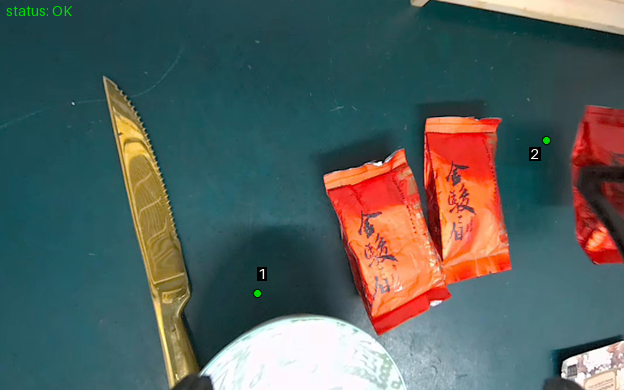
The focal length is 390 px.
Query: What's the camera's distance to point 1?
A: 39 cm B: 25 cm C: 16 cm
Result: B
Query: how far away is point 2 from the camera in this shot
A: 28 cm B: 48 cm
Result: A
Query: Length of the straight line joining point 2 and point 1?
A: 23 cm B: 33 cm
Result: A
